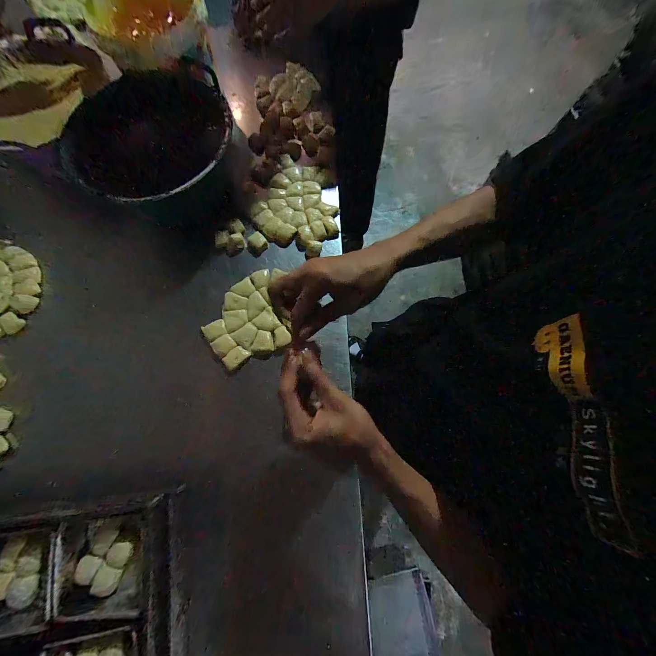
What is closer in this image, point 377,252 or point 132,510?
point 377,252

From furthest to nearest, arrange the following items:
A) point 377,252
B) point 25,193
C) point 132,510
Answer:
point 25,193
point 132,510
point 377,252

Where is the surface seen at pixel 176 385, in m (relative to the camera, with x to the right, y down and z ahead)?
(-0.303, 0.115, 0.557)

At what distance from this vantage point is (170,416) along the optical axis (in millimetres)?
535

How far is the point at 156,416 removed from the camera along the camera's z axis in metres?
0.529

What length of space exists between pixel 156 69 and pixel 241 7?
264 mm

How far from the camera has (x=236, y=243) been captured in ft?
1.862

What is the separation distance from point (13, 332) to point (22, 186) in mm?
263

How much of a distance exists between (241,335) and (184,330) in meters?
0.148

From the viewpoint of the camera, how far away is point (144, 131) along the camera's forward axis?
60.7cm

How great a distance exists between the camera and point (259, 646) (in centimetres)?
43.2

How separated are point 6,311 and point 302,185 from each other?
2.020 feet

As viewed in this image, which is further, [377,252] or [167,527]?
[167,527]

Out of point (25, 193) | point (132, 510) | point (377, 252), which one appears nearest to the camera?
point (377, 252)

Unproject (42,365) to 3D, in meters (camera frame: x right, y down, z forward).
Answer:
(-0.528, 0.070, 0.513)

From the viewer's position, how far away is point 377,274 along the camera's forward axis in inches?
11.71

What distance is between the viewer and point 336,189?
59.2 cm

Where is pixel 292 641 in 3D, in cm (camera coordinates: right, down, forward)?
(-5.7, 50.3, 44.6)

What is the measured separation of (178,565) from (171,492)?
0.100 metres

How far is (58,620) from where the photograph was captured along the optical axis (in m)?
0.346

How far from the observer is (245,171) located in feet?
2.006

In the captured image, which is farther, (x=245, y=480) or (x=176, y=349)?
(x=176, y=349)

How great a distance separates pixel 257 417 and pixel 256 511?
16.5 cm
